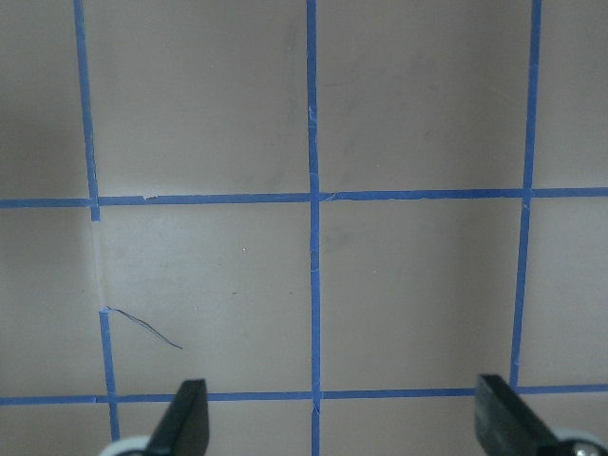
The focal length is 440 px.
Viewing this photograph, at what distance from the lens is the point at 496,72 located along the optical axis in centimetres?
47.4

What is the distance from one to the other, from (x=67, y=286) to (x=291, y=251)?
10.27 inches

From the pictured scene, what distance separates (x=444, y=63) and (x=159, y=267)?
38.7 centimetres

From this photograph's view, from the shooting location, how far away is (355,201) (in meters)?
0.496

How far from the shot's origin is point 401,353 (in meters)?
0.526

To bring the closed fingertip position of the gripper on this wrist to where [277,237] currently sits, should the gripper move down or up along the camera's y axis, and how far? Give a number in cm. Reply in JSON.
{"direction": "up", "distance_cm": 4.7}

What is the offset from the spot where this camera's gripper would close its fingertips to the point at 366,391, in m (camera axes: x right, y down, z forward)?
(0.061, 0.140, 0.374)

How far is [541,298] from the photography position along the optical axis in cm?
51.6

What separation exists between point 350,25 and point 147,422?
0.515m

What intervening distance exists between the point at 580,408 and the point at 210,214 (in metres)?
0.507

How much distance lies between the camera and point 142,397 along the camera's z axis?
1.747 ft

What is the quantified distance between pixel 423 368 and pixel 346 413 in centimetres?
10.9

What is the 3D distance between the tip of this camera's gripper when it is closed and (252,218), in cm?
35.2

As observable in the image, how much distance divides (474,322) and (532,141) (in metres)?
0.216

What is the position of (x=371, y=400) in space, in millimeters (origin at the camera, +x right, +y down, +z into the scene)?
(80, 209, 536)

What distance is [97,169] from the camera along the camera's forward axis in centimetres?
48.7

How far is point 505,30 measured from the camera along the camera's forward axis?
0.467 meters

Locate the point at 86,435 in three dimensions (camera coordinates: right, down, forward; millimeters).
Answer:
(-269, 255, 540)

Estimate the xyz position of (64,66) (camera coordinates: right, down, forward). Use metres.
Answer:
(-0.258, -0.172, 0.469)

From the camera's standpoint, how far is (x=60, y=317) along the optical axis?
0.515 metres

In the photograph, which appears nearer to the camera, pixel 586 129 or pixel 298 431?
pixel 586 129

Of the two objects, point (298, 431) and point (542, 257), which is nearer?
point (542, 257)

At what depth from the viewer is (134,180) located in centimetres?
49.0

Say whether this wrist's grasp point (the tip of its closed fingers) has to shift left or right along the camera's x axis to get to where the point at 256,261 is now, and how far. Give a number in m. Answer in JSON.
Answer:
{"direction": "left", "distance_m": 0.069}
